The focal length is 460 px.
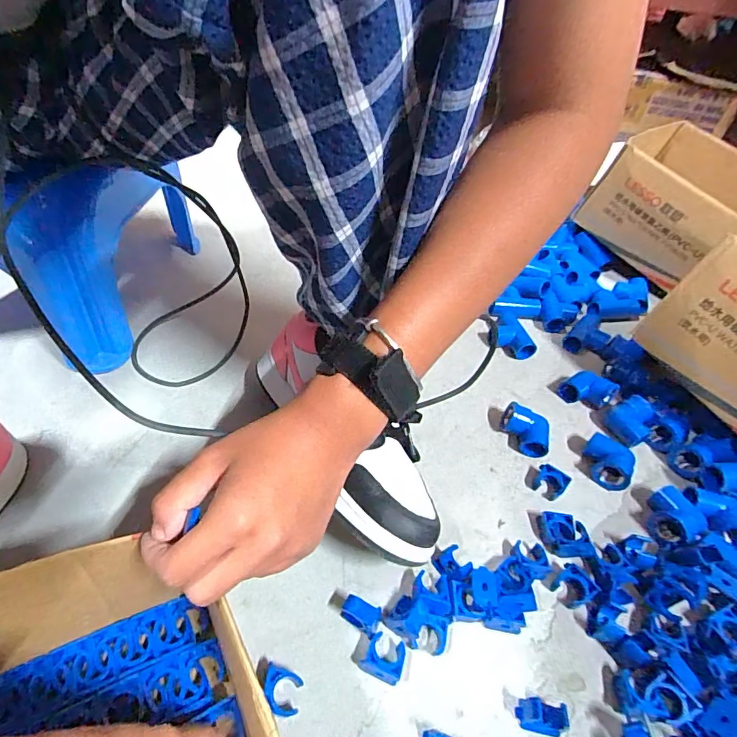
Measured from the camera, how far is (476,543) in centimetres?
41.4

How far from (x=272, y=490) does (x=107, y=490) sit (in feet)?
0.80

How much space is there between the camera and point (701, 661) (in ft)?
1.19

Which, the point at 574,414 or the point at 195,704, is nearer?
the point at 195,704

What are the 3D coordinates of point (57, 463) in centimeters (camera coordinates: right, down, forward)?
(-29.1, 8.9, 38.8)

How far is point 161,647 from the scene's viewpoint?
289 mm

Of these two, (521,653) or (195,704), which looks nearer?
(195,704)

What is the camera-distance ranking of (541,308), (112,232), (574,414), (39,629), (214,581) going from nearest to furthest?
(214,581)
(39,629)
(112,232)
(574,414)
(541,308)

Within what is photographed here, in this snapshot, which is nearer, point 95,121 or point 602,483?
point 95,121

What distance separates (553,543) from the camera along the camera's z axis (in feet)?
1.37

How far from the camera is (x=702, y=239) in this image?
671 mm

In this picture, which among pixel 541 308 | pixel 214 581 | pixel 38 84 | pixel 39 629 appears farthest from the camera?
pixel 541 308

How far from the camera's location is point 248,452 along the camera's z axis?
0.23m

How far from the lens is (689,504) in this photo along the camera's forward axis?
44.8 cm

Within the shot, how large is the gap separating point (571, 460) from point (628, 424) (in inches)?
3.16

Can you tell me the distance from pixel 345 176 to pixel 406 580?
0.31 meters

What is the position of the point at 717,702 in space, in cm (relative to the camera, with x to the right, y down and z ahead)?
(23.7, 23.3, 34.1)

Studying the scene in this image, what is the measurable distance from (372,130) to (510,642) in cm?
36.6

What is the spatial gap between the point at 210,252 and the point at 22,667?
553mm

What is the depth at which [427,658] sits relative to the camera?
338mm

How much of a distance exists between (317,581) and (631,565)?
26.6 centimetres

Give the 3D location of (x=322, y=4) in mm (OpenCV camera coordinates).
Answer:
(-20, -139, 181)

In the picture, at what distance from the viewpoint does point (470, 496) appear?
1.460 ft
